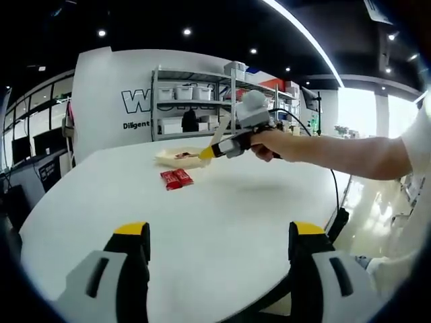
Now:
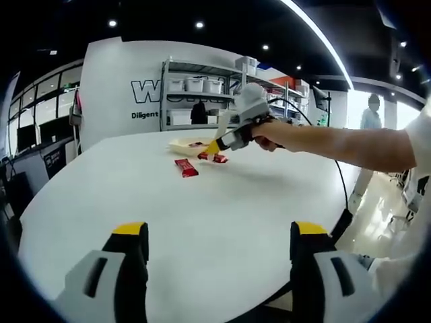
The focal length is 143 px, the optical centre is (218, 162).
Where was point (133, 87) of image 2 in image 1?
[124, 97]
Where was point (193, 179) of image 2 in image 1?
[177, 191]
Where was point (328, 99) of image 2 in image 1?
[318, 99]
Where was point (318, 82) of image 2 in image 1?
[307, 82]
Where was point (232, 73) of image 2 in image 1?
[221, 78]
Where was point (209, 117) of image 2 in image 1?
[200, 124]
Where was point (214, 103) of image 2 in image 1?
[204, 110]
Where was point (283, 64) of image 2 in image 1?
[272, 67]
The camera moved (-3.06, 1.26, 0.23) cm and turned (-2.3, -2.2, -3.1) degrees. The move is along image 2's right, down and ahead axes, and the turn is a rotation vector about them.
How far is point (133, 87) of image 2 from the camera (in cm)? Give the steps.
In image 1: (124, 97)
Lens distortion: too large to triangulate
Estimated depth ≈ 195.1 cm
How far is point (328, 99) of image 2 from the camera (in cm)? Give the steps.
In image 1: (318, 99)
Lens distortion: too large to triangulate
Estimated depth ≈ 153.7 cm
